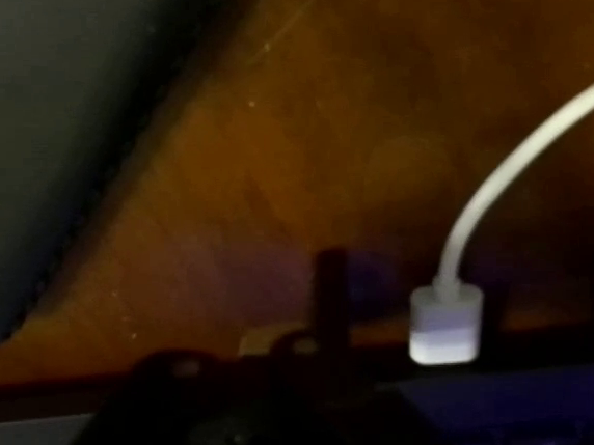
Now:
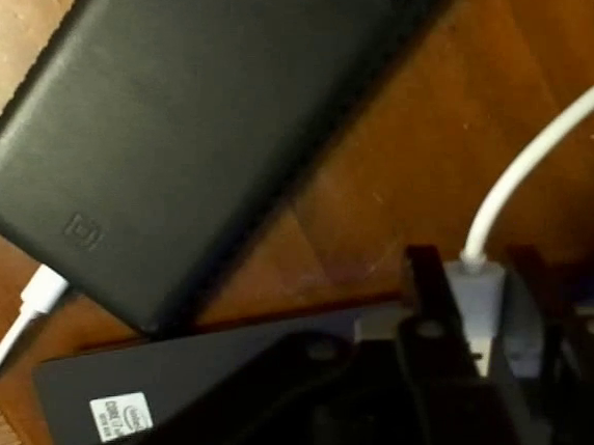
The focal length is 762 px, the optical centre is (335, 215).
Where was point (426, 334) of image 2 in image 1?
on the gripper
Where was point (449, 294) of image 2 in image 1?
on the gripper
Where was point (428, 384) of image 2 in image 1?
on the gripper
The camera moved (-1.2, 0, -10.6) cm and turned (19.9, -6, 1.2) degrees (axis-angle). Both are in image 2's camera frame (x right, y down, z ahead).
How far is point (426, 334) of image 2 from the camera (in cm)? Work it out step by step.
Same point in image 1: it moves with the camera, so can't triangulate
Depth ≈ 12.7 cm
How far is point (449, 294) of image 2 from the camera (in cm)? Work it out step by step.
Same point in image 1: it moves with the camera, so can't triangulate
Depth ≈ 14.4 cm
